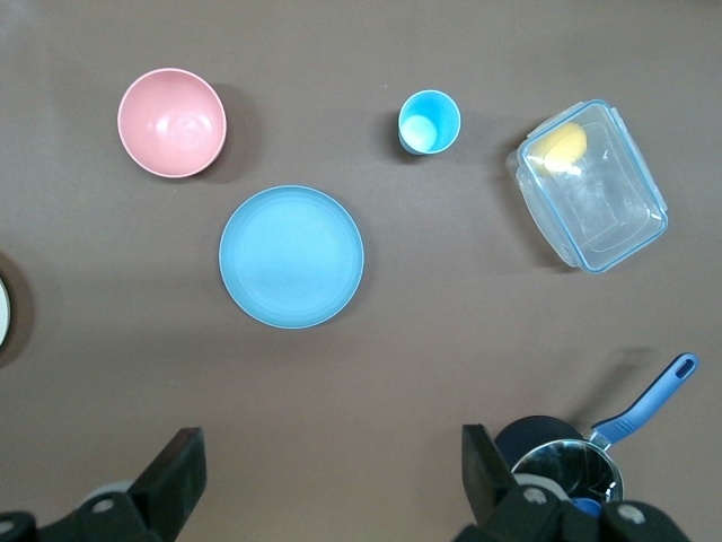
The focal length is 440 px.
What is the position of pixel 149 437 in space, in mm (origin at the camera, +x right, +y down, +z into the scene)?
(-323, 248, 652)

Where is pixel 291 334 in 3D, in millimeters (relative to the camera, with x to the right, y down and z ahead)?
(-106, 91, 643)

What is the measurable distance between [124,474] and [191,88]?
57.2cm

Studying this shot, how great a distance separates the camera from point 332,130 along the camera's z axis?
24.02 inches

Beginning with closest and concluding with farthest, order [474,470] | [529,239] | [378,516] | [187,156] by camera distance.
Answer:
[474,470] < [187,156] < [529,239] < [378,516]

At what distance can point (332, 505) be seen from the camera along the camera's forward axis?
67.7 cm

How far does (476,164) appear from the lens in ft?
2.044

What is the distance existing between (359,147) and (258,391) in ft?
1.264

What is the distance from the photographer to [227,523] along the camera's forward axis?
2.206 ft

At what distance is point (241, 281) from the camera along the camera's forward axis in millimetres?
624

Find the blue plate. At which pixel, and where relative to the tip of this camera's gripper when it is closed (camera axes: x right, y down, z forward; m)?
[291,258], offset (-0.093, -0.081, 0.463)

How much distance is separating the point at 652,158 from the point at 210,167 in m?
0.637

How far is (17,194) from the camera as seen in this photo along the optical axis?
1.978 feet

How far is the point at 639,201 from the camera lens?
58.6cm

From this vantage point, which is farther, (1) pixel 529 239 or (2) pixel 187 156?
(1) pixel 529 239

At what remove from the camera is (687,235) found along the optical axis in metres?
0.646

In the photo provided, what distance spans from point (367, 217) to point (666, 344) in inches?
19.69

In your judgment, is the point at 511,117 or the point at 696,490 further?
the point at 696,490

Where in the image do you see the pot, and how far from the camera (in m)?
(560, 456), 0.622 m
